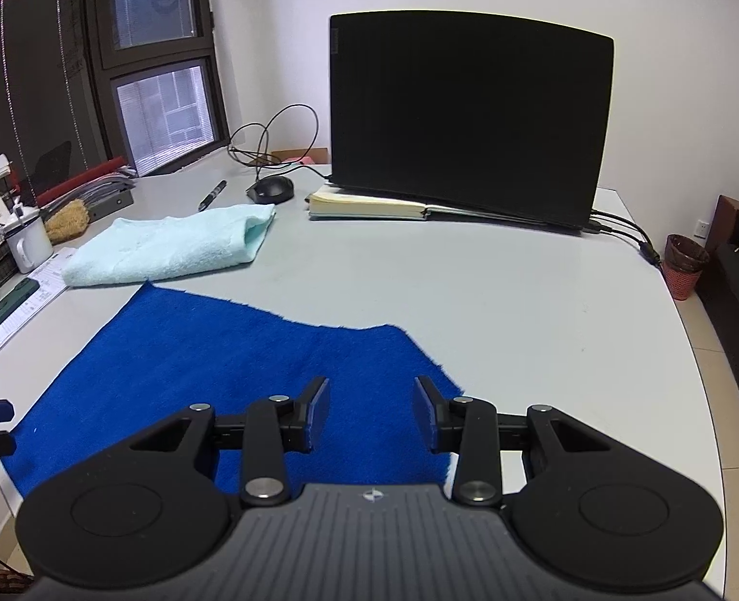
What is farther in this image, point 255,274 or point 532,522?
point 255,274

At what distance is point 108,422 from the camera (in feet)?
0.66

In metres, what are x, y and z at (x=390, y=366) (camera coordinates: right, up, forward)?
(0.014, -0.043, 0.231)

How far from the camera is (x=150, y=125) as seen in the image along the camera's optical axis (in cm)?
127.2

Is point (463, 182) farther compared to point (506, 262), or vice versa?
point (463, 182)

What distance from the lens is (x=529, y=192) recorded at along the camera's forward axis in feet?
1.17

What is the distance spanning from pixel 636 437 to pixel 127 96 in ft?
5.78

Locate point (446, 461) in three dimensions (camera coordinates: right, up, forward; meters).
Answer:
(0.041, -0.085, 0.174)

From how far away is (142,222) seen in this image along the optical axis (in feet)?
1.52

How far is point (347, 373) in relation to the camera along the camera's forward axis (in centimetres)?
23.1

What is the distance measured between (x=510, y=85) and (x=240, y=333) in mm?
346

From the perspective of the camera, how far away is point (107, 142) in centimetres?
104.7

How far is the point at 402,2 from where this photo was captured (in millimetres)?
1229

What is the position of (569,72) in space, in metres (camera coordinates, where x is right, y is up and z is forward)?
(0.198, 0.225, 0.265)

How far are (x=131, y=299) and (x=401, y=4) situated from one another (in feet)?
5.51

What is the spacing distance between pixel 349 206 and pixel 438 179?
110 mm

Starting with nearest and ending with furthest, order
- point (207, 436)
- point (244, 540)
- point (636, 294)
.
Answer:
point (244, 540) → point (207, 436) → point (636, 294)

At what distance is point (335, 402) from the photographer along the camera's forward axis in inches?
8.37

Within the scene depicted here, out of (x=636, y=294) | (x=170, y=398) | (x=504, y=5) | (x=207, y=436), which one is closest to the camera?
(x=207, y=436)

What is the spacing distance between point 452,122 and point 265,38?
1.80 metres

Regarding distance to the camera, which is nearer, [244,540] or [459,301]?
[244,540]

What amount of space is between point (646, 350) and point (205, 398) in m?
0.32

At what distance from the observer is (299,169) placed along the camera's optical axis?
644 mm
